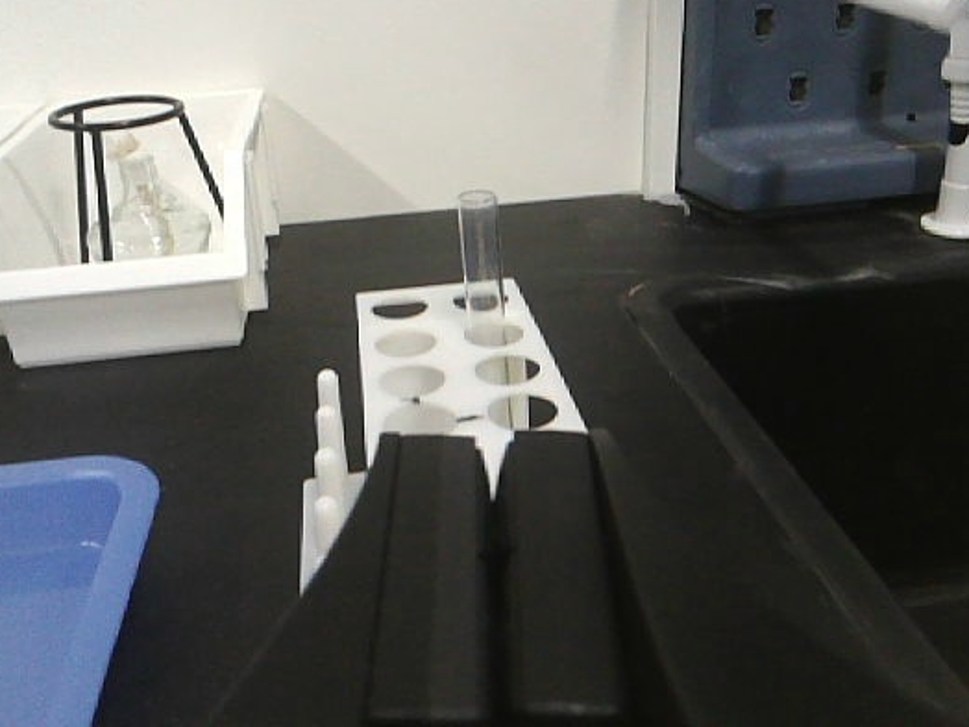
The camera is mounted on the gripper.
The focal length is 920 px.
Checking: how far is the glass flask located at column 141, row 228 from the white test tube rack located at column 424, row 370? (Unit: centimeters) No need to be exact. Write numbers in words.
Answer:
thirty-four centimetres
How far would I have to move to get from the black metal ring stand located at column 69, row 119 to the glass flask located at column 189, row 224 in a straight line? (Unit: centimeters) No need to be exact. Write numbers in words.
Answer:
twelve centimetres
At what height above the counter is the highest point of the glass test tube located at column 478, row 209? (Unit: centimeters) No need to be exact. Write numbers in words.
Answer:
fifteen centimetres
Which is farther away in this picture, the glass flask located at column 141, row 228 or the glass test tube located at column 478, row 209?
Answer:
the glass flask
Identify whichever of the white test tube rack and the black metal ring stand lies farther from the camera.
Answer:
the black metal ring stand
